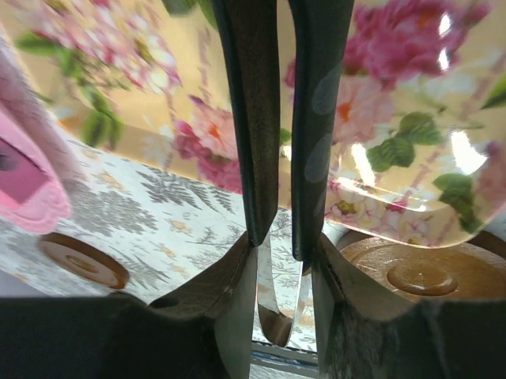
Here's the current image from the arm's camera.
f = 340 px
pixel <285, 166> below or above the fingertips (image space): above
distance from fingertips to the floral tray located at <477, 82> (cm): 9.2
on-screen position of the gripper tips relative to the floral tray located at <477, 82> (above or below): below
